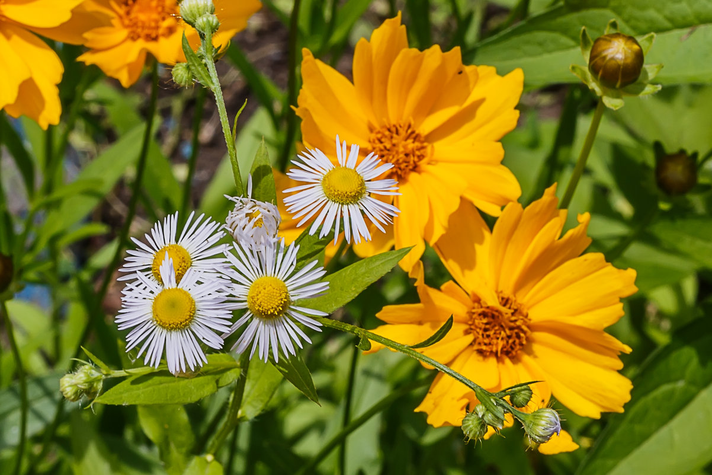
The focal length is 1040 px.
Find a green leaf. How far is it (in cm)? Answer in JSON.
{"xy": [173, 385], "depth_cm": 19.2}
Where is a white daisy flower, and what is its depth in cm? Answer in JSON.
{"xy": [272, 299], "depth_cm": 18.5}
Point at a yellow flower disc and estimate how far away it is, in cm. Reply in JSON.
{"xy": [499, 327], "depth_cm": 23.4}
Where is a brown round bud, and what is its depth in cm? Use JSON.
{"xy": [616, 60], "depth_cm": 22.8}
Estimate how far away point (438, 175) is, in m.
0.239
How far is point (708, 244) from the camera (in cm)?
28.4
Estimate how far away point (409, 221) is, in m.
0.225
